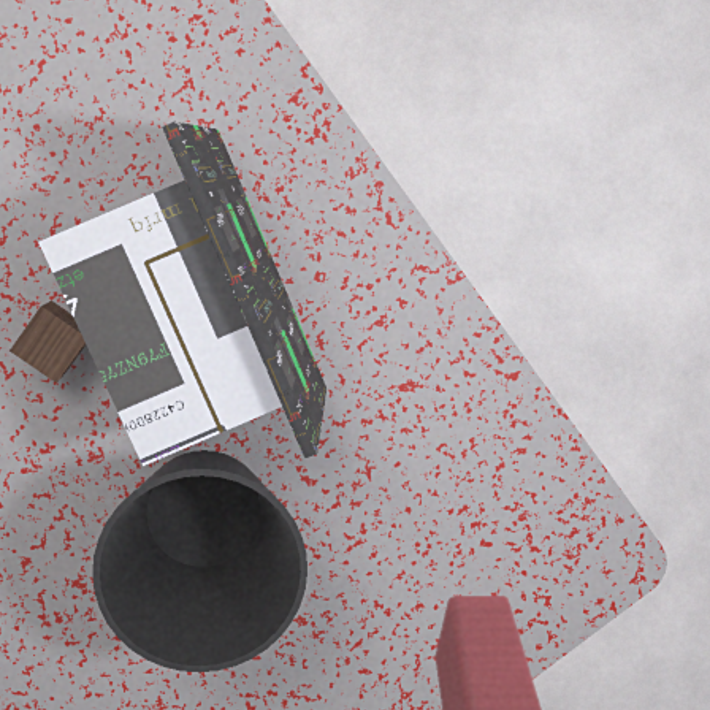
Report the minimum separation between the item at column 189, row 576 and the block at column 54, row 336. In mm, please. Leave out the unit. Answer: 62
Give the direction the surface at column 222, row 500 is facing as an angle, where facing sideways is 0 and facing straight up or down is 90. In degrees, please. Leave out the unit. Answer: 90
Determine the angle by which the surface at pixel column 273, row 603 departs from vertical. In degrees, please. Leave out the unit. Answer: 10
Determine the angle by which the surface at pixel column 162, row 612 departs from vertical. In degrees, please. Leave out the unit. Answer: 10
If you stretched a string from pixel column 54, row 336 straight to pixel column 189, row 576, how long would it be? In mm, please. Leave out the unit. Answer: 139
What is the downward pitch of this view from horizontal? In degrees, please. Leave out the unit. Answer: 77
